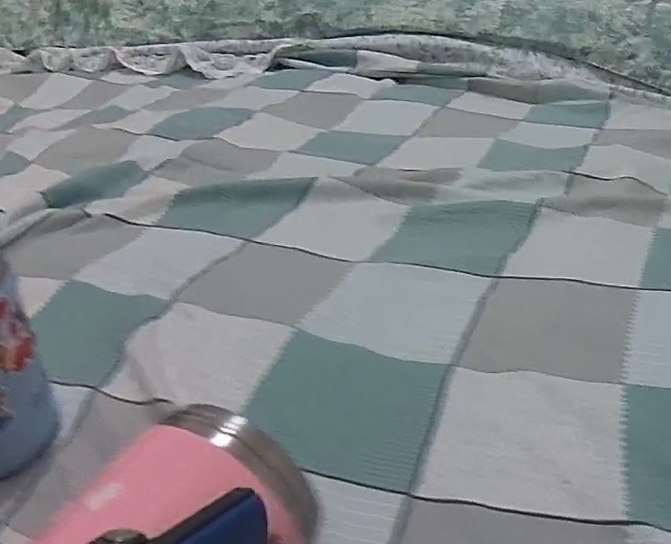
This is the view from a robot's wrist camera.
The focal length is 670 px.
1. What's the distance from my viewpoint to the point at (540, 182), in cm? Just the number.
57.3
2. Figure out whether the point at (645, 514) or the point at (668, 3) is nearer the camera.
point at (645, 514)
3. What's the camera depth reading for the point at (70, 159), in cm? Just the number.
70.4
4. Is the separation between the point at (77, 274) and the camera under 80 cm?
yes
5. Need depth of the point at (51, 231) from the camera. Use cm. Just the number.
55.7
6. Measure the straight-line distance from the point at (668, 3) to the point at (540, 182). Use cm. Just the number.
65.2
